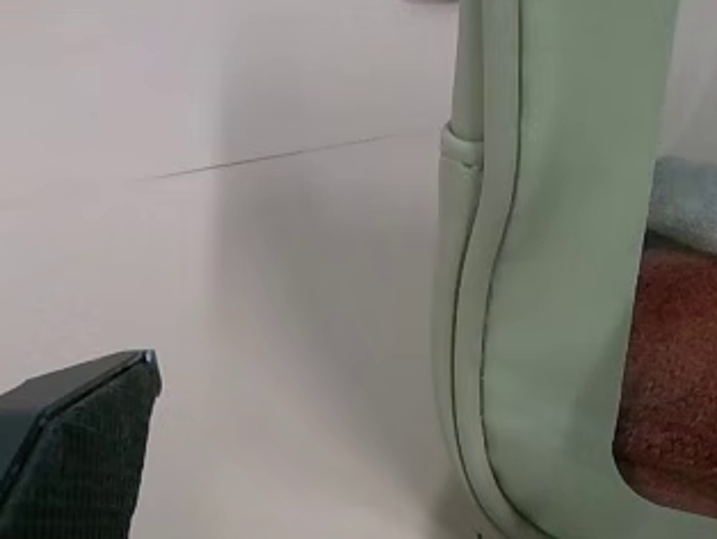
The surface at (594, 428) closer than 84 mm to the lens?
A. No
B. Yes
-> A
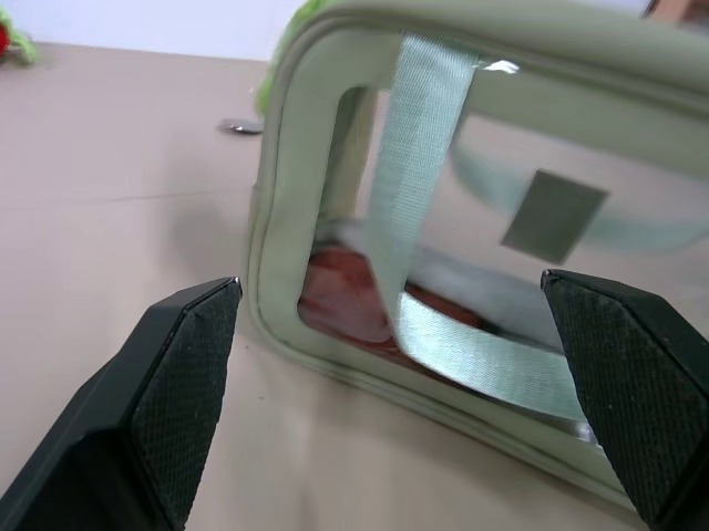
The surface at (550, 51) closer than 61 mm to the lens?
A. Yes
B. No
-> B
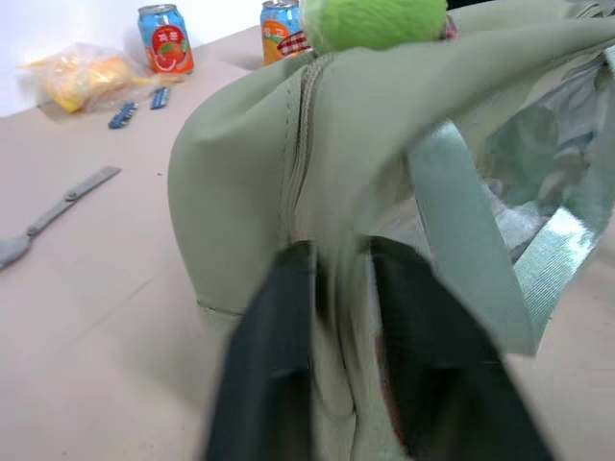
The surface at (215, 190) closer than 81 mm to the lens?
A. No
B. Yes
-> A
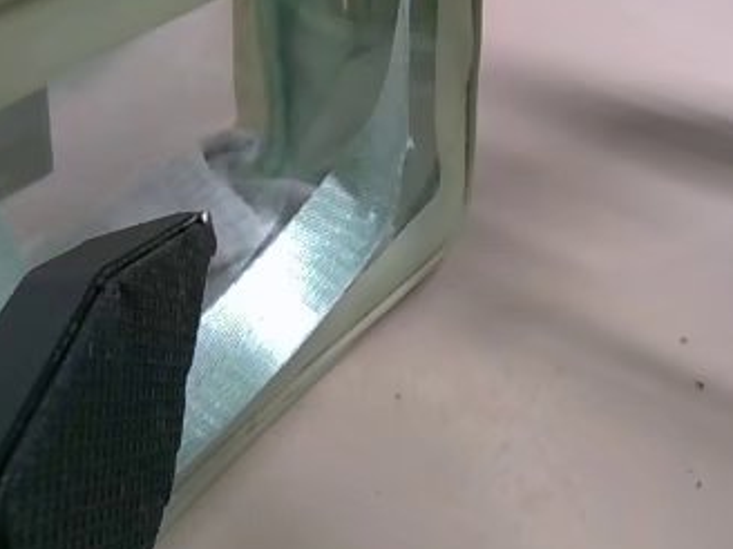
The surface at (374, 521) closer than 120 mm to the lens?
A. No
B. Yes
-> A
